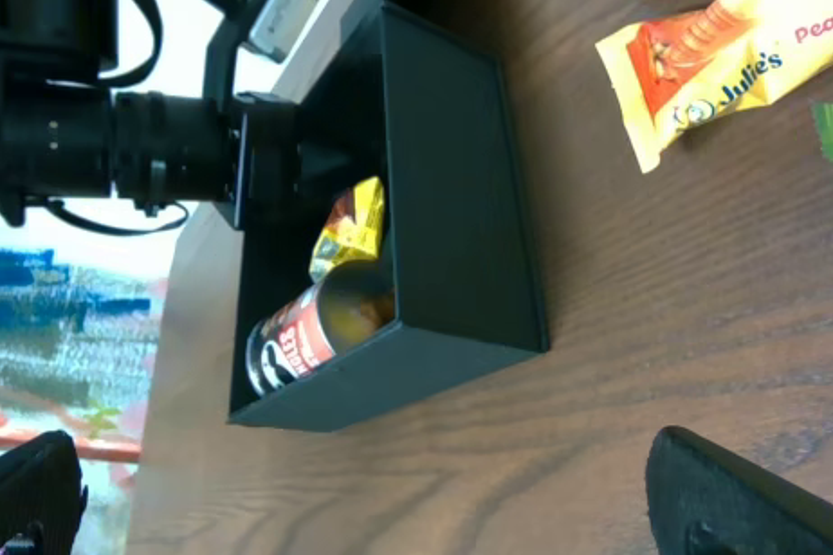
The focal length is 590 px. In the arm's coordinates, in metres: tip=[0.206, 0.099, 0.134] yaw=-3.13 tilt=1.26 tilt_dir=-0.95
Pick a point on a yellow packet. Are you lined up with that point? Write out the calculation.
Yellow packet: at (707, 63)
Spot straight below the gripper: (823, 510)
Error right in the image: about 0.019 m (measured parallel to the ground, though from here the point appears left of the landing spot)
Error up in the image: about 0.137 m
Image right, in the arm's axes = (cos(yaw), sin(yaw)) = (cos(-3.13), sin(-3.13)) = (-1.000, -0.012)
Image up, in the arm's axes = (-sin(yaw), cos(yaw)) = (0.012, -1.000)
Move = error right * image right + error up * image up = 0.019 * (-1.000, -0.012) + 0.137 * (0.012, -1.000) = (-0.017, -0.137) m
Goal = tip + move = (0.206, 0.099) + (-0.017, -0.137) = (0.189, -0.038) m
Distance to move = sqrt((-0.017)^2 + (-0.137)^2) = 0.138 m
Lined up (within 0.02 m)? 0.138 >= 0.02, so no
